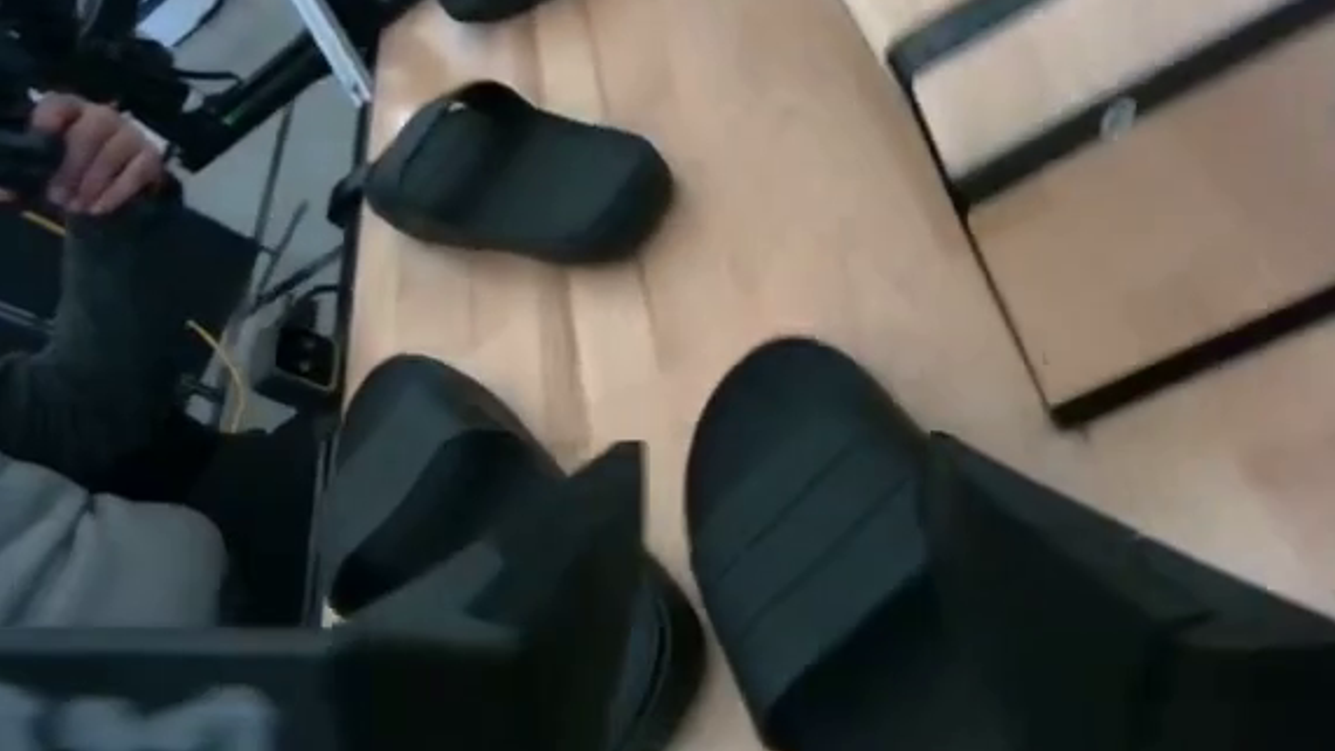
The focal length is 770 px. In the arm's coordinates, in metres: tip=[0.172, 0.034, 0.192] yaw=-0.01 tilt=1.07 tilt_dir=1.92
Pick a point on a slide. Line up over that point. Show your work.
Slide: at (812, 536)
Spot straight below the gripper: (1074, 692)
Gap right in the picture ≈ -0.056 m
Gap up in the picture ≈ 0.043 m
Picture right, in the arm's axes = (cos(yaw), sin(yaw)) = (cos(-0.01), sin(-0.01)) = (1.000, -0.010)
Picture up, in the arm's axes = (-sin(yaw), cos(yaw)) = (0.010, 1.000)
Move = gap right · picture right + gap up · picture up = -0.056 · (1.000, -0.010) + 0.043 · (0.010, 1.000) = (-0.056, 0.044) m
Goal = tip + move = (0.172, 0.034) + (-0.056, 0.044) = (0.116, 0.078) m
Length of the move = √((-0.056)² + 0.044²) = 0.071 m
Lined up before the move (within 0.02 m)? 0.071 ≥ 0.02, so no
